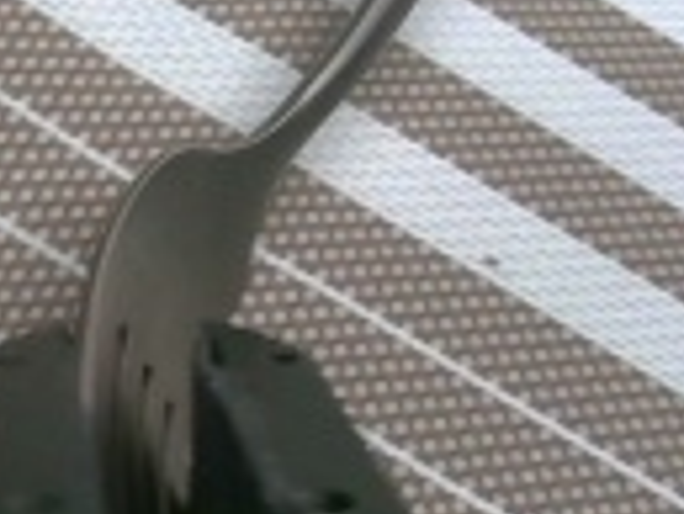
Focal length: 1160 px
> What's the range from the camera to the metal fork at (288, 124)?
It's about 13.3 centimeters away.
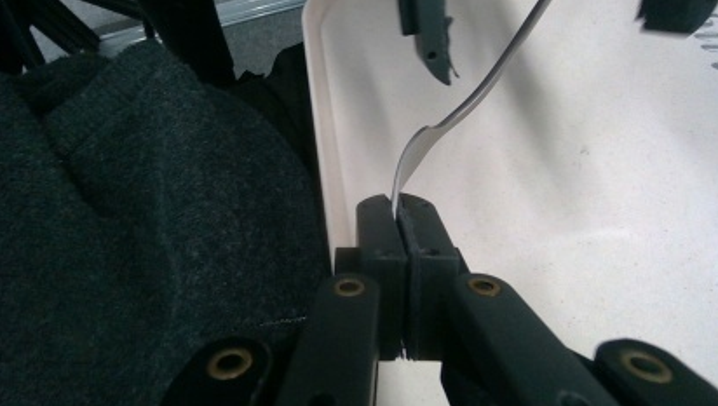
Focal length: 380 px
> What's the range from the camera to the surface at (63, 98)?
It's about 25.0 centimeters away.
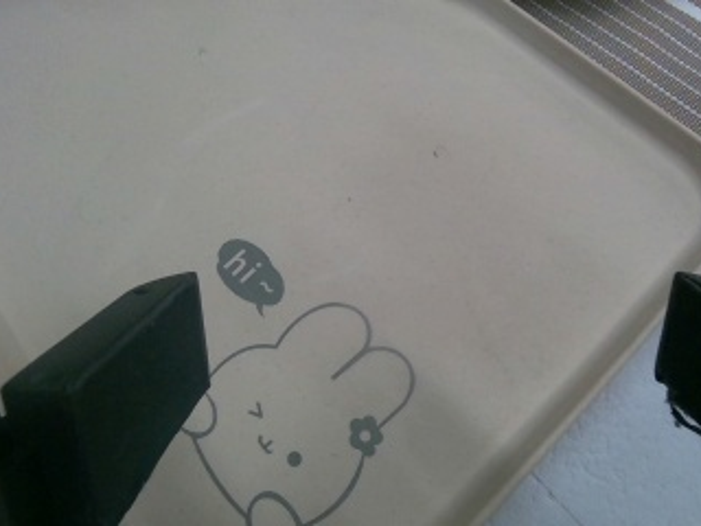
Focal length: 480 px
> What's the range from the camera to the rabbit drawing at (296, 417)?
It's about 15.9 centimeters away.
